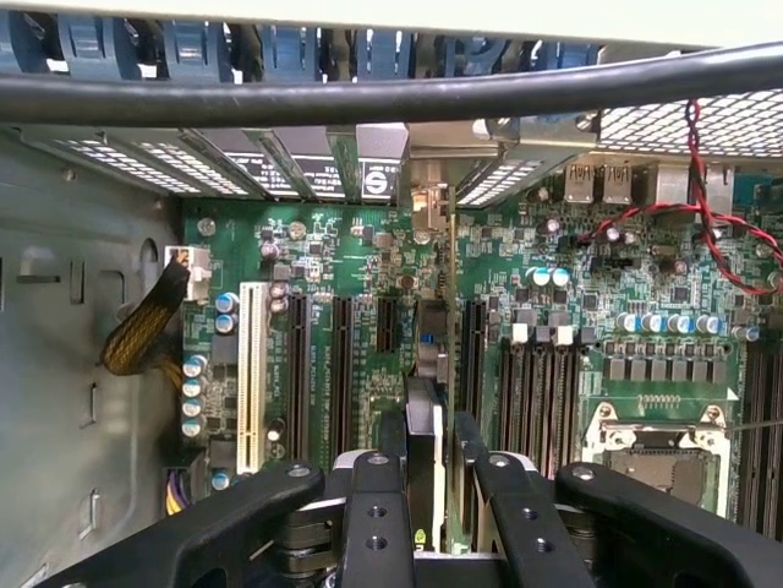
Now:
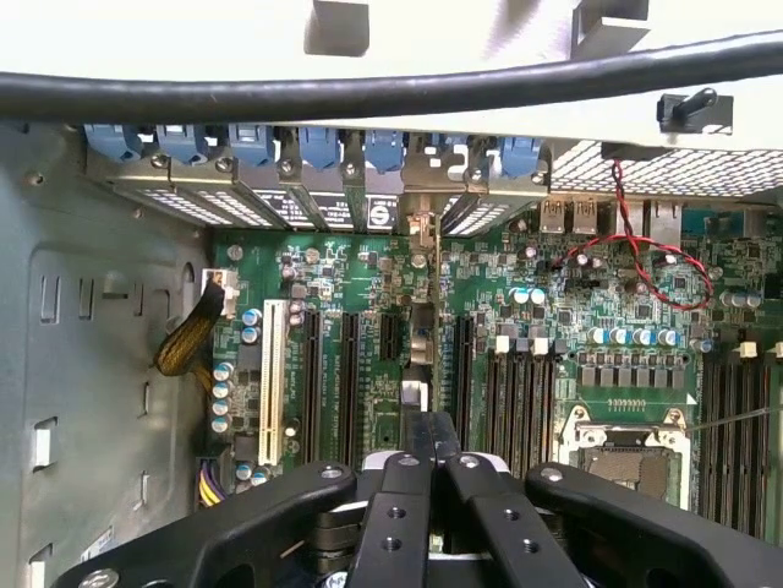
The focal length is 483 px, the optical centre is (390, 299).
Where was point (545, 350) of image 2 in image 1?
[569, 340]
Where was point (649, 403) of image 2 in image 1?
[684, 399]
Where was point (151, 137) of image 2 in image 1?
[63, 64]
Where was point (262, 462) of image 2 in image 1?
[241, 470]
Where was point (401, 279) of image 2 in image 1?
[402, 258]
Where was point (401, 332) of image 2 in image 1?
[402, 319]
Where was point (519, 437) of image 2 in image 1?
[536, 438]
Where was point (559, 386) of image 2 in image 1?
[583, 380]
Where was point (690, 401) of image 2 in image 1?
[731, 396]
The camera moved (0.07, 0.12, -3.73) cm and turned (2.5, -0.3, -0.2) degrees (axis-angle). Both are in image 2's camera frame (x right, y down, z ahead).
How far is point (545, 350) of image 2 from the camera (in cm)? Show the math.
Match in image 1: (569, 340)
Lens distortion: small
With the camera's turn undone = (569, 340) rotated by (-2.5, 0.3, 0.2) degrees = (573, 362)
Parallax in x = 573 - 545 = 28 px
Pixels from centre = 573 - 390 = 183 px
Depth = (focal length * move right - pixels from centre * move ahead) / parallax = (483 * 0.07 - 183 * (-3.73)) / 28 = (33.81 - (-682.59)) / 28 = 716.4 / 28 = 25.6 cm
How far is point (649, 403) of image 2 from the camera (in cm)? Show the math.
Match in image 1: (684, 399)
Lens distortion: small
With the camera's turn undone = (684, 399) rotated by (-2.5, 0.3, 0.2) degrees = (690, 423)
Parallax in x = 690 - 649 = 41 px
Pixels from centre = 690 - 390 = 300 px
Depth = (focal length * move right - pixels from centre * move ahead) / parallax = (483 * 0.07 - 300 * (-3.73)) / 41 = (33.81 - (-1119)) / 41 = 1152.81 / 41 = 28.1 cm
